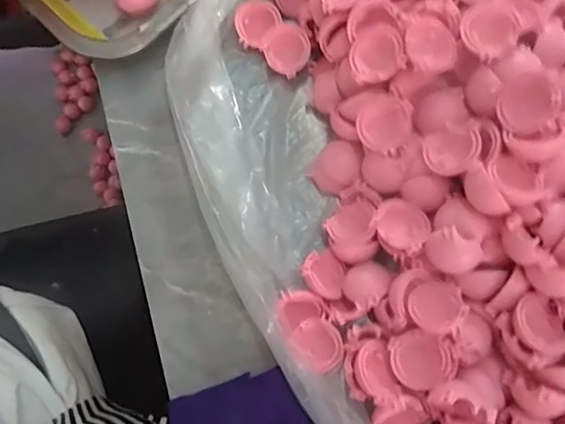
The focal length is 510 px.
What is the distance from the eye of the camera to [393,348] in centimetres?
27.1

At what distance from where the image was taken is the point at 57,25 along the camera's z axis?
331mm

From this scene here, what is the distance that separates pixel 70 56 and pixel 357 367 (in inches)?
37.45

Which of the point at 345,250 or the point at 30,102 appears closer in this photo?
the point at 345,250

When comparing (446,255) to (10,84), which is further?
(10,84)

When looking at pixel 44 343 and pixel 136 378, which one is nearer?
pixel 44 343

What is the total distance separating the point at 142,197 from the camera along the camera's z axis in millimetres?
327

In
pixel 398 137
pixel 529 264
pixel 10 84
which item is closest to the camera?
pixel 529 264

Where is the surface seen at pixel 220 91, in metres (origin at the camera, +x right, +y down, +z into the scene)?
(-0.040, -0.076, 0.325)

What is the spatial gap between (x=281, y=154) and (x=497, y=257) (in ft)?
0.469

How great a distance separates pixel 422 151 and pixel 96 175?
80.7 cm

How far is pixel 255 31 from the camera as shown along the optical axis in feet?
1.102

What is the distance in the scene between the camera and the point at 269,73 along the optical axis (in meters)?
0.340

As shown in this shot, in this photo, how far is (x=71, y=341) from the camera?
1.369ft

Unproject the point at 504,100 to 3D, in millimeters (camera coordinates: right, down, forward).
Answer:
(112, -56, 258)

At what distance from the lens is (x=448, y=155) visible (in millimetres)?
275

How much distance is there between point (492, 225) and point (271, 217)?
0.403ft

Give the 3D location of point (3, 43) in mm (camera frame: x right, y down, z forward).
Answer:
(-523, -315, 960)

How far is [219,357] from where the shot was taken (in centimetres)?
30.9

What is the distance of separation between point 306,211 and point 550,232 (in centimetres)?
13.7

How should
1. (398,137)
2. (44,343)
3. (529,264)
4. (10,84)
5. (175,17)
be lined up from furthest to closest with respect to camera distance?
(10,84) → (44,343) → (175,17) → (398,137) → (529,264)

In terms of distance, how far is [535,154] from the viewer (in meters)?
0.252

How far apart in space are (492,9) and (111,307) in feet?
2.051
